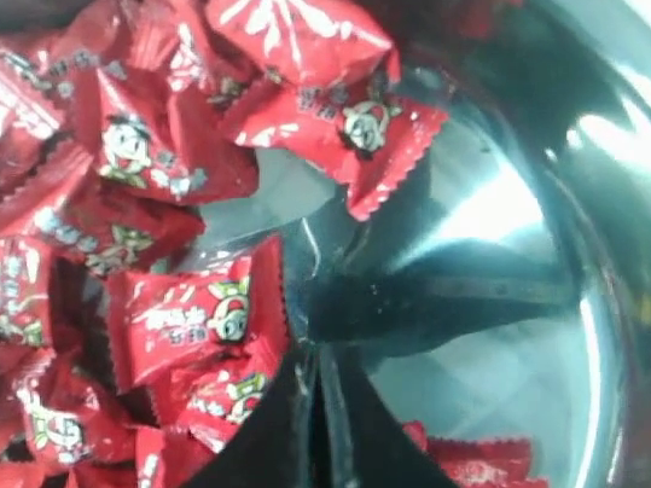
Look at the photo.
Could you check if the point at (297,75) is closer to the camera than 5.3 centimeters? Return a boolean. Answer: false
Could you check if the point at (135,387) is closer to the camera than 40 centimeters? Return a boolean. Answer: true
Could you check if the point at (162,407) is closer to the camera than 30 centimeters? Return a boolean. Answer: true
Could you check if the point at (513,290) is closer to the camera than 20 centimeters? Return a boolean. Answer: true
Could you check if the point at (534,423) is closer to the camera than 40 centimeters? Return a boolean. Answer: true
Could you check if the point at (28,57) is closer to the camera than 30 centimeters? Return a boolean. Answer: true
